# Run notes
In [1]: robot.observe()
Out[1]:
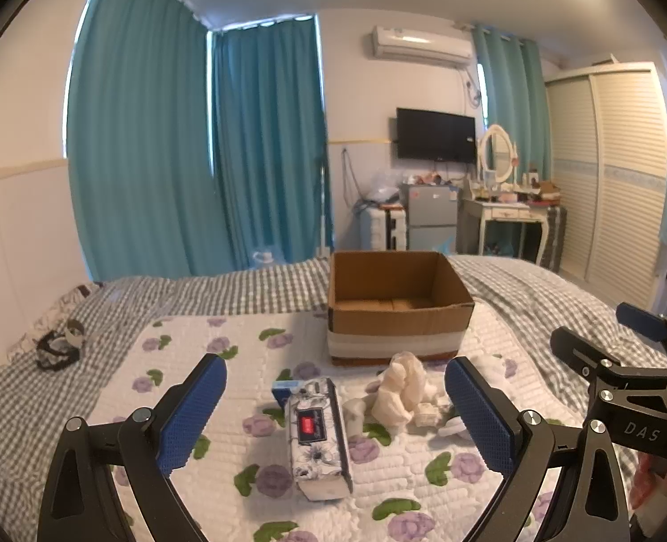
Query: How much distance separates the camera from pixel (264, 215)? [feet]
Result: 7.5 feet
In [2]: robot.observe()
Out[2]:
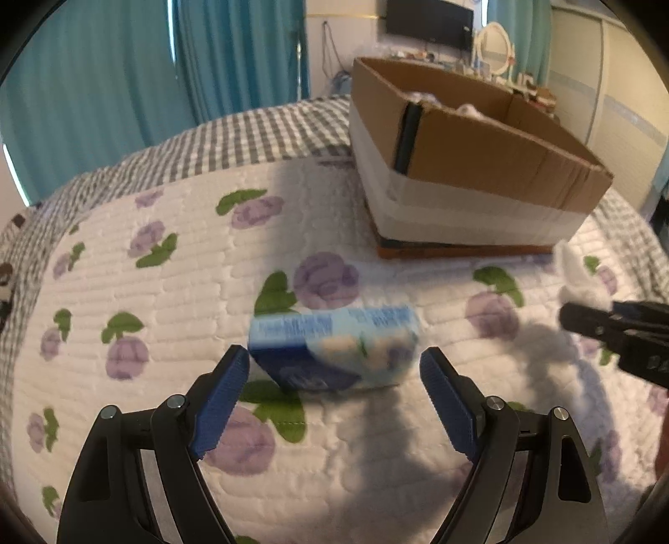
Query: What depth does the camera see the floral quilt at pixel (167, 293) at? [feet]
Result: 0.6 feet
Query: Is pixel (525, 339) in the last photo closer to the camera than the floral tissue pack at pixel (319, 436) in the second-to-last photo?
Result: Yes
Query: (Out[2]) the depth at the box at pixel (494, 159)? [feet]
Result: 0.3 feet
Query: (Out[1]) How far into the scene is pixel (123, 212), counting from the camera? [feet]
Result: 3.2 feet
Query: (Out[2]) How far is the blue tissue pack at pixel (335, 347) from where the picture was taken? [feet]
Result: 0.3 feet
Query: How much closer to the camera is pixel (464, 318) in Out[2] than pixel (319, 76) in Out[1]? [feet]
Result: 5.8 feet
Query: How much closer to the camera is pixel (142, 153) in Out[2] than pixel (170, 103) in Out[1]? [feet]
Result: 2.9 feet
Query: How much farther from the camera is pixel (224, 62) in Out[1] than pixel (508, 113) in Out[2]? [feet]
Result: 5.0 feet
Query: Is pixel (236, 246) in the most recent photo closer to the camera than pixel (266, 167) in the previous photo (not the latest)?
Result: Yes
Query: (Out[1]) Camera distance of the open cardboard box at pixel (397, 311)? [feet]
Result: 1.2 feet
